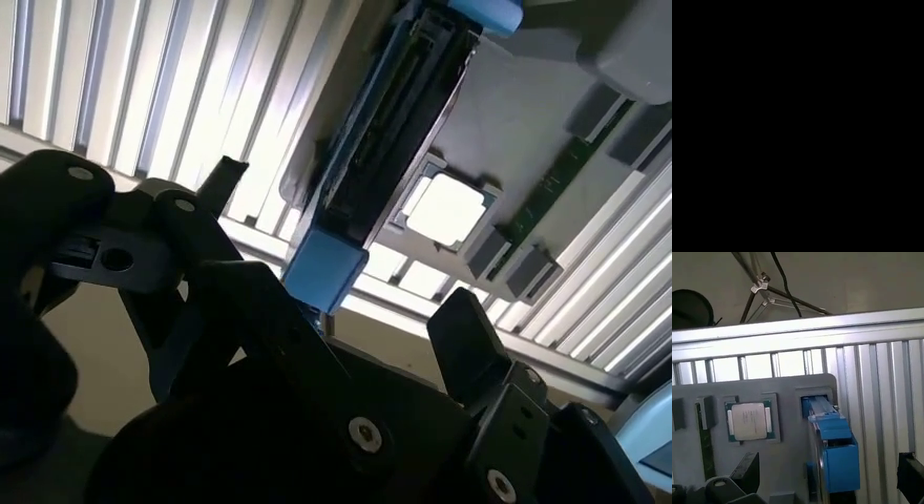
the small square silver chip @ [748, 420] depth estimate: 0.282 m
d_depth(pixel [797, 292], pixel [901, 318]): 0.826 m
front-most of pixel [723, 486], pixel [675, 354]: pixel [723, 486]
